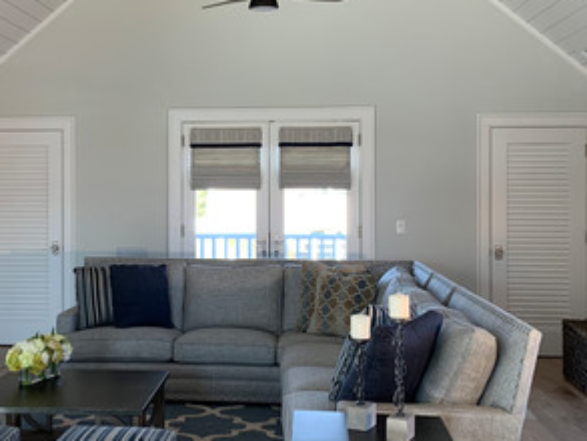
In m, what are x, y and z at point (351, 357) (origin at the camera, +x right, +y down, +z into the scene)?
(0.24, 0.59, 3.84)

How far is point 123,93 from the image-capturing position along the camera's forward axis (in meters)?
7.32

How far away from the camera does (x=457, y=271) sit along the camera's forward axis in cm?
746

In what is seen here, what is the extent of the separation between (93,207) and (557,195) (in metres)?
3.89

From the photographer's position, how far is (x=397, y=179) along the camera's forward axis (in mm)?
7398

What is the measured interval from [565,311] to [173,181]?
3421 mm

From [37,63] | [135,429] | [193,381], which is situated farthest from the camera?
[37,63]

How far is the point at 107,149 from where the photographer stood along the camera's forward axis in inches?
290

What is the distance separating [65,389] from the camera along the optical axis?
429 cm

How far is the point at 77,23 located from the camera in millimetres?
7242

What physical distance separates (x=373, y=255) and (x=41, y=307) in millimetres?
2928

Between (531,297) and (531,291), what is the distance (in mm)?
50

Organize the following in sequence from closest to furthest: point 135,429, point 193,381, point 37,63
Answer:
point 135,429, point 193,381, point 37,63

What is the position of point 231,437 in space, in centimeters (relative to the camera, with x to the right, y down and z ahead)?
(-37, 124, 502)

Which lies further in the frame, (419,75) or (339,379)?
(419,75)

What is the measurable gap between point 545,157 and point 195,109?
293 cm

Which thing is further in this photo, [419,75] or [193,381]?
[419,75]

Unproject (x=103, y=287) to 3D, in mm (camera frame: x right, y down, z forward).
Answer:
(-1349, 475, 6038)

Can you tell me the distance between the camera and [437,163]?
7409 millimetres

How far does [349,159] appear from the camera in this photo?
24.2ft

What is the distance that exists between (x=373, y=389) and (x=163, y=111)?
13.9 feet

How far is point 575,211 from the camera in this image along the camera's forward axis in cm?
744

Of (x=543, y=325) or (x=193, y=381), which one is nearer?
(x=193, y=381)
